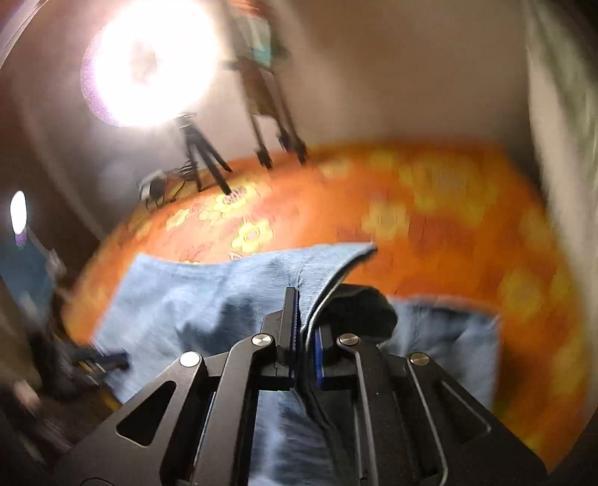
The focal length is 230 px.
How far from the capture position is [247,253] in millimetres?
340

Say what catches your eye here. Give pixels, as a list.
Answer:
- bright lamp (150,64)

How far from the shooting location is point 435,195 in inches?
12.41

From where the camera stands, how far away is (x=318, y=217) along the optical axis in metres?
0.353

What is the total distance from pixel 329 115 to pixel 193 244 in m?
0.393

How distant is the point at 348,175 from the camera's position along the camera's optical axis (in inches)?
16.23

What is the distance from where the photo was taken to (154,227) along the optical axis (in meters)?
0.514

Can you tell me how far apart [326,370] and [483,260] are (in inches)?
10.46

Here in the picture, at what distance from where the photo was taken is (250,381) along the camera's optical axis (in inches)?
2.38

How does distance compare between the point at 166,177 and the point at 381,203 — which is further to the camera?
the point at 166,177

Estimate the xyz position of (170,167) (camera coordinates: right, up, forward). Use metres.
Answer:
(-0.456, 0.245, 0.703)

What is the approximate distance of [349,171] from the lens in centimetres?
41.9

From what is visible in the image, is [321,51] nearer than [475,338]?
No

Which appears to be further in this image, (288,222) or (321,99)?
(321,99)

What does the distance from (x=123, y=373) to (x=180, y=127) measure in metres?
0.466

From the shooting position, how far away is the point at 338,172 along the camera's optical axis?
42.6 centimetres

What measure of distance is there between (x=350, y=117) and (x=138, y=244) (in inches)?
23.50

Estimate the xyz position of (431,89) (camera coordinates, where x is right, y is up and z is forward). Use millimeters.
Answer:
(269, 300, 341)
